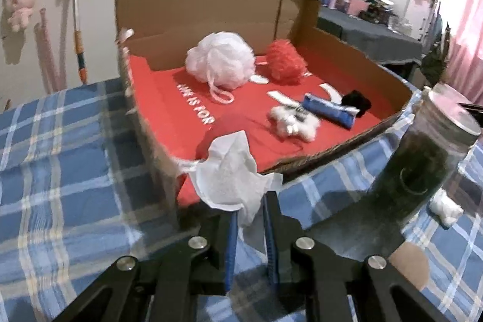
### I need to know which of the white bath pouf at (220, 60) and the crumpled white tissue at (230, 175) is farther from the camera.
The white bath pouf is further away.

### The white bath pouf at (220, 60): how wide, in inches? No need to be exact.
I'd put it at 3 inches.

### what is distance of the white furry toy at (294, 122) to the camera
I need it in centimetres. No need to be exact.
The white furry toy at (294, 122) sits about 25 centimetres away.

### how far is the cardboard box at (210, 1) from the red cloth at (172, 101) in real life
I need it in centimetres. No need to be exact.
Just about 17 centimetres.

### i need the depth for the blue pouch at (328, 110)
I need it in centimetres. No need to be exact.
Close to 30 centimetres.

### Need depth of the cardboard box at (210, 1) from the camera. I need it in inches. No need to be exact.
Looks like 12 inches.

